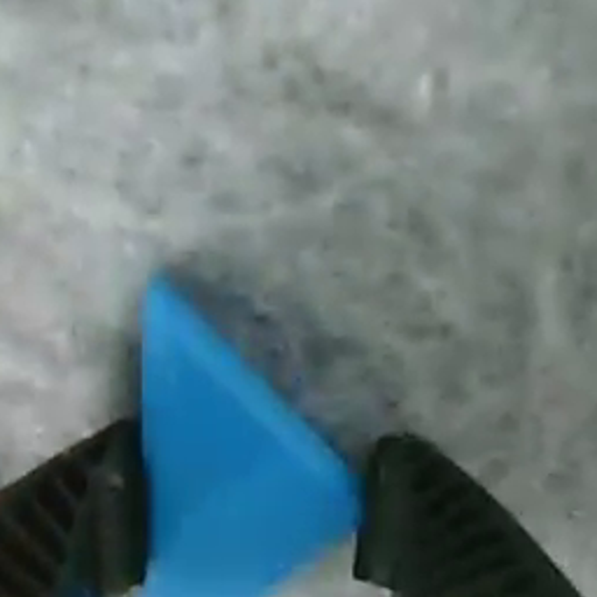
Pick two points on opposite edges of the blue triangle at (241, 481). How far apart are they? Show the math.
True size ≈ 2.3 cm
Edge pixels: (146, 481), (354, 482)
Apparent size = √((354 − 146)² + (482 − 481)²) = 208 px
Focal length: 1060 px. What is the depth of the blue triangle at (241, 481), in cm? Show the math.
Depth = focal length × true size ÷ apparent size = 1060 × 2.3 ÷ 208 = 11.7 cm
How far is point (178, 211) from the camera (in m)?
0.111
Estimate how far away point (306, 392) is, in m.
0.118
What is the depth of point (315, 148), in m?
0.109
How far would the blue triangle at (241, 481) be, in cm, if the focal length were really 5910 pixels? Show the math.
Depth = focal length × true size ÷ apparent size = 5910 × 2.3 ÷ 208 = 65.4 cm
